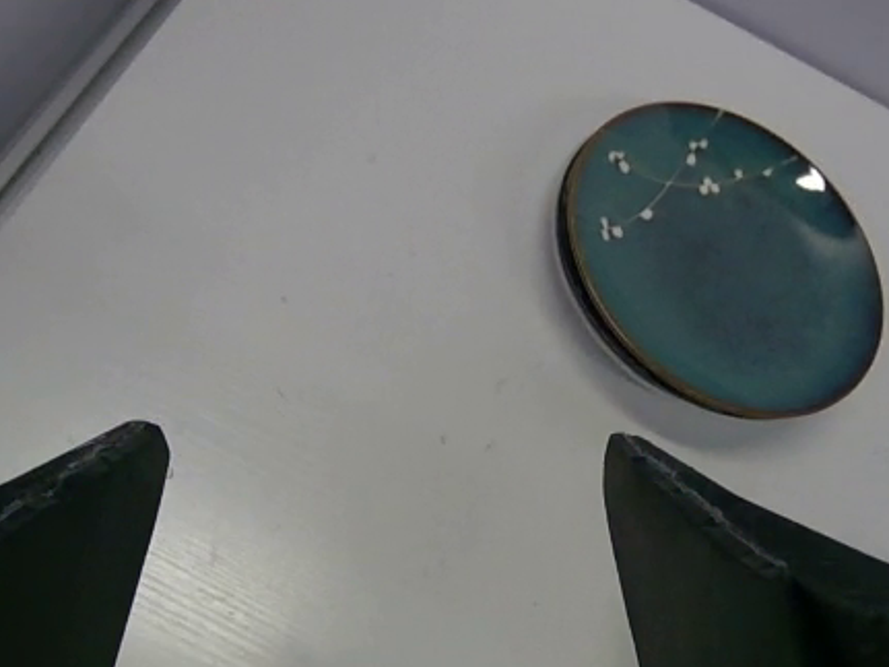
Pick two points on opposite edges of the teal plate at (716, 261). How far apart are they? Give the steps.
Actual size ≈ 21.3 cm
Opposite edges: (592, 137), (847, 393)
Apparent size = √((847 - 592)² + (393 - 137)²) = 361 px
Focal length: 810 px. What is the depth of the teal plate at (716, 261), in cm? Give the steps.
Depth = focal length · actual size / apparent size = 810 · 21.3 / 361 = 47.8 cm
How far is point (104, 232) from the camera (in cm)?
44.0
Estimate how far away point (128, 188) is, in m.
0.453
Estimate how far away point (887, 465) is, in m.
0.515
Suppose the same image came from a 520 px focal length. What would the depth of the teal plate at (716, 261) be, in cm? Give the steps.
Depth = focal length · actual size / apparent size = 520 · 21.3 / 361 = 30.7 cm
